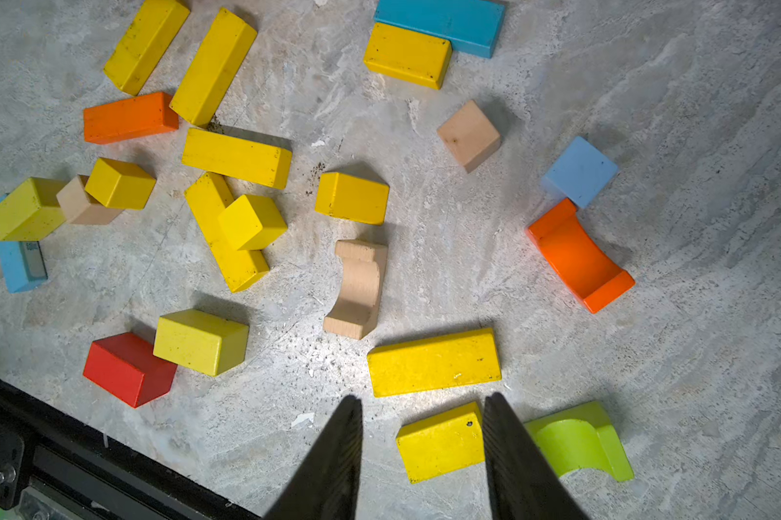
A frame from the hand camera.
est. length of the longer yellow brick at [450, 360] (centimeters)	8.9
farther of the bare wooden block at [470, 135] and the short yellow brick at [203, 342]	short yellow brick
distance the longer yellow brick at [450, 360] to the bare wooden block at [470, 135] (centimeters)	14.1
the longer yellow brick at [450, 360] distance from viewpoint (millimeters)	224
